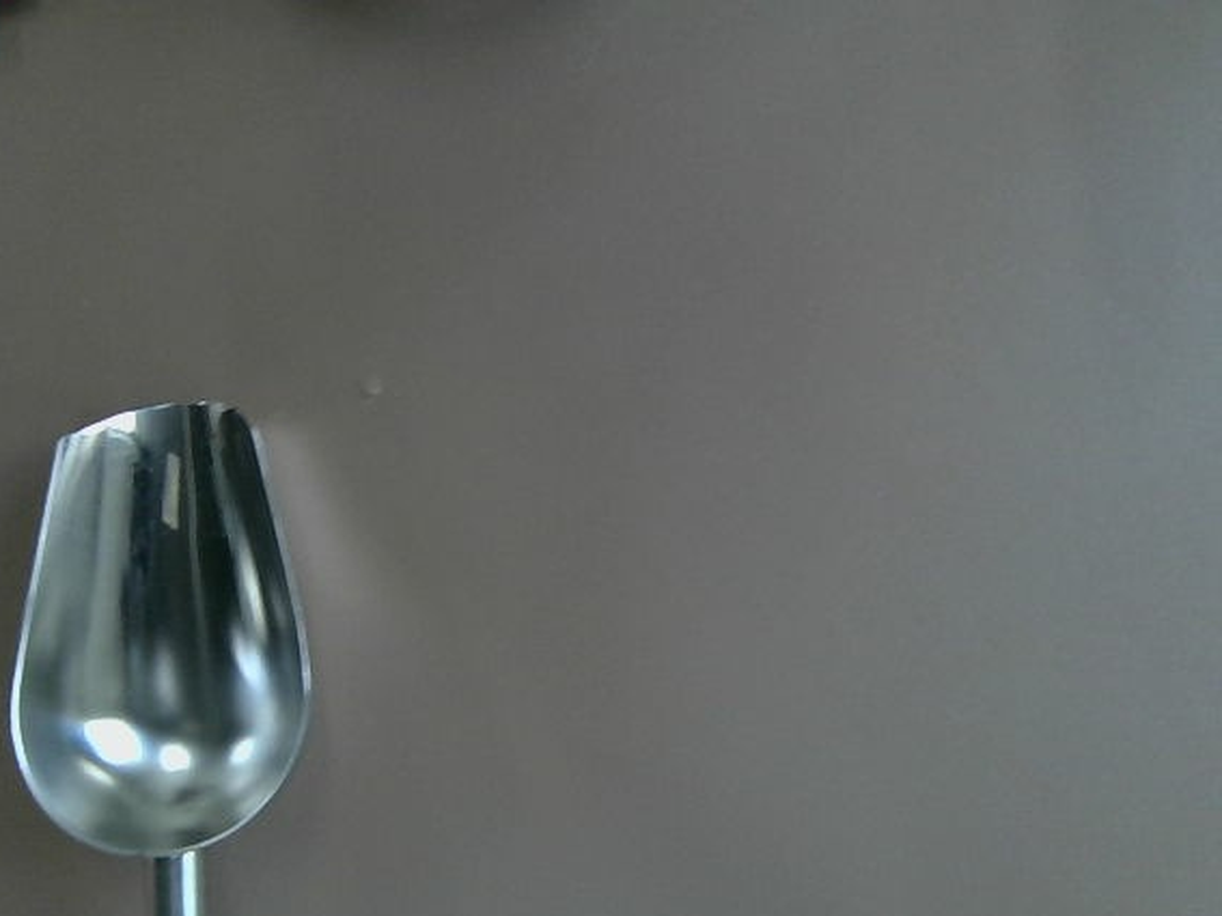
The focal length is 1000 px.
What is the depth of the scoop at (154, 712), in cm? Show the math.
Real size ≈ 9.5 cm
Opposite edges: (14, 690), (303, 736)
Size in the image = √((303 − 14)² + (736 − 690)²) = 293 px
Distance from the camera = focal length × real size / size in the image = 1000 × 9.5 / 293 = 32.4 cm
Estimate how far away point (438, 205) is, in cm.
33.9
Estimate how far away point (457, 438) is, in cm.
34.2
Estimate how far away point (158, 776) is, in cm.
32.6
